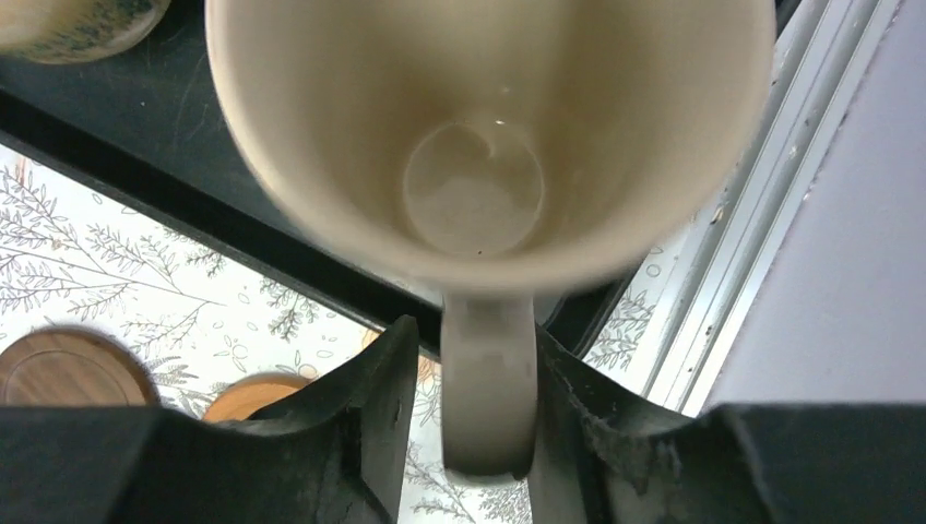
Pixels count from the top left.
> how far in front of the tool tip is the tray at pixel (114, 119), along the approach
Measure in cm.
11.5 centimetres ahead.
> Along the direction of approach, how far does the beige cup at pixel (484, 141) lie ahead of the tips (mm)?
62 millimetres forward.
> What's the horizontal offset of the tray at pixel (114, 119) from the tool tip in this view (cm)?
About 16.8 centimetres left.
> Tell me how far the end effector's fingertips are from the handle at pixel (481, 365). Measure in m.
That's about 0.053 metres.
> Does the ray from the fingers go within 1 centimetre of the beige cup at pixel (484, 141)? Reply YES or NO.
NO
